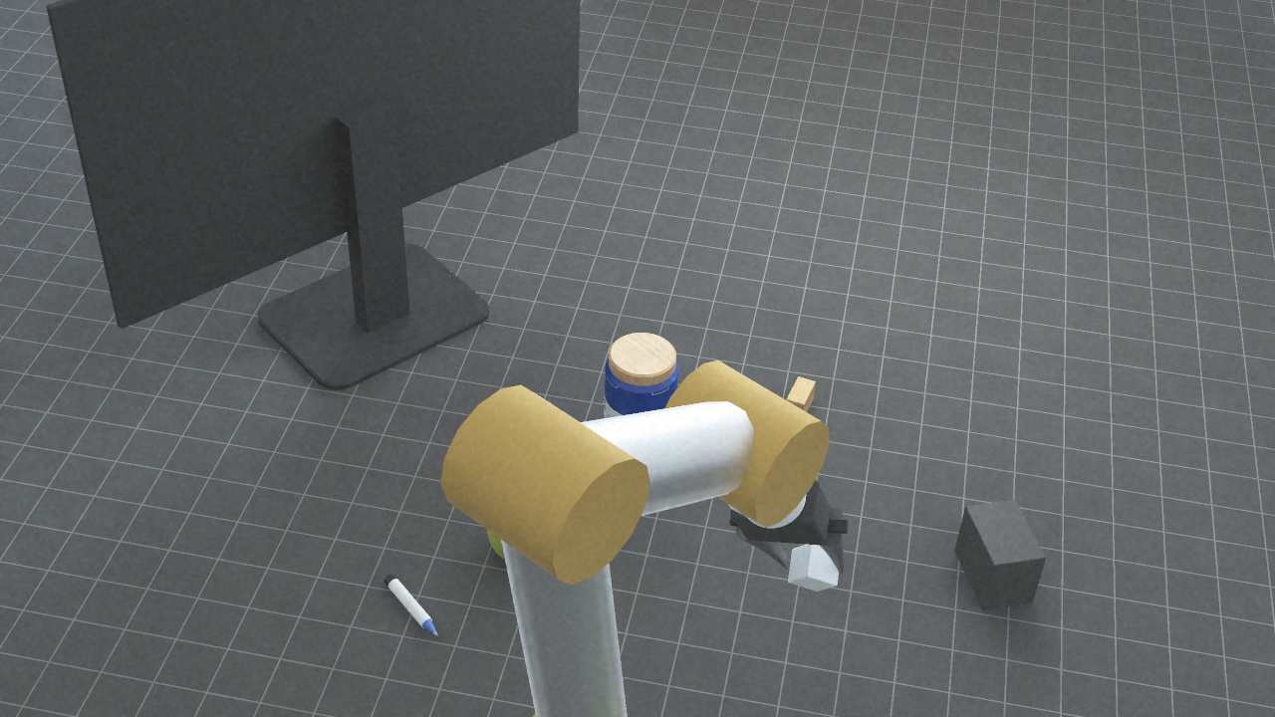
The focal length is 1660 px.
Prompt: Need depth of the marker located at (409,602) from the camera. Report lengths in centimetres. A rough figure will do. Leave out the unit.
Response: 155

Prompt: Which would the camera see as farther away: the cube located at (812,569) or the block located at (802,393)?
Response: block

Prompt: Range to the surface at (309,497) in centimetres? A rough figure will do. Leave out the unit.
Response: 166

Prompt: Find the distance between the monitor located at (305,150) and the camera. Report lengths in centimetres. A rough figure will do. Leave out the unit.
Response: 167

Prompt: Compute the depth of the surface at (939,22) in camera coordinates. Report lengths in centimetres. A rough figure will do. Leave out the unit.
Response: 241

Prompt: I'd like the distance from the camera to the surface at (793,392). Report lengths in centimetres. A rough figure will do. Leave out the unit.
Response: 176

